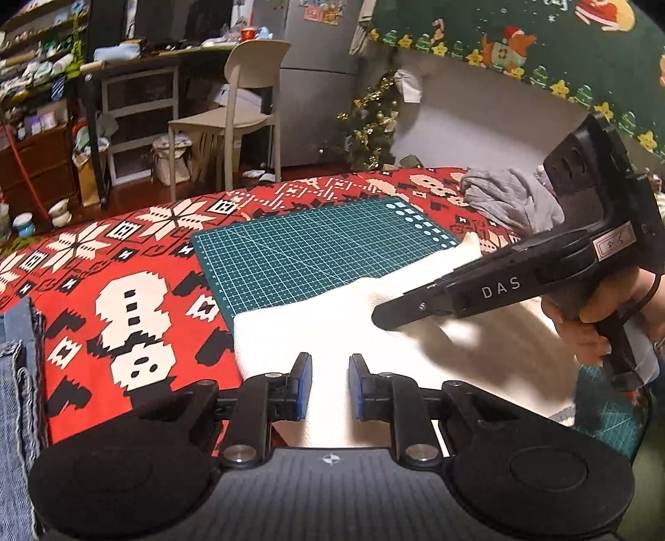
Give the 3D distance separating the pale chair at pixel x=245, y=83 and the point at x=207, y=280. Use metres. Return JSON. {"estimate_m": 0.940}
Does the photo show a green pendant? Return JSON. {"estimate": false}
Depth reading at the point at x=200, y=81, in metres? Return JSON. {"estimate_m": 1.302}
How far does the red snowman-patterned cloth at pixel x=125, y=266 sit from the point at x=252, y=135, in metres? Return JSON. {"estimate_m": 1.581}
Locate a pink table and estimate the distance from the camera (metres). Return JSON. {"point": null, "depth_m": null}
